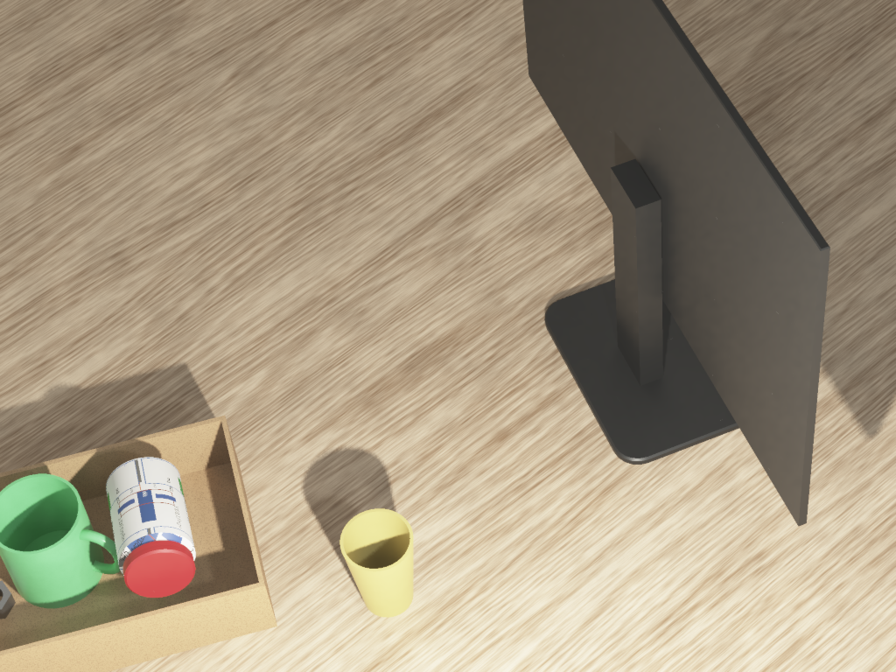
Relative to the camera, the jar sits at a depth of 1.93 meters.
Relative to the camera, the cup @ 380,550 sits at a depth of 1.98 meters.
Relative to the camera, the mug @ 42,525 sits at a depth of 2.06 meters.
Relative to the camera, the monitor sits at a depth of 1.90 meters.
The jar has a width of 0.07 meters.
